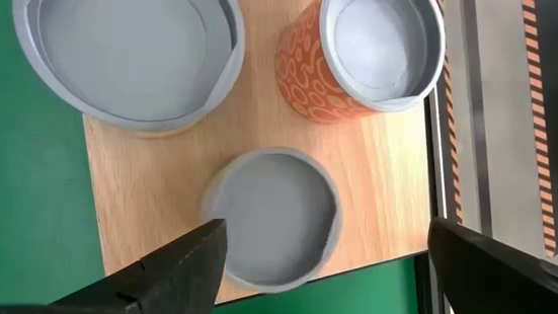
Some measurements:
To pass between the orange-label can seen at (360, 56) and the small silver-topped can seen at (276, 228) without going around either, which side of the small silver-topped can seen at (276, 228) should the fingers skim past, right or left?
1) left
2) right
2
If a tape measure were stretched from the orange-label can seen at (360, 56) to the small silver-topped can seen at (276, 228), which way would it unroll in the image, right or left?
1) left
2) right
1
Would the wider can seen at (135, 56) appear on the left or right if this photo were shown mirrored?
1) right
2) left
1
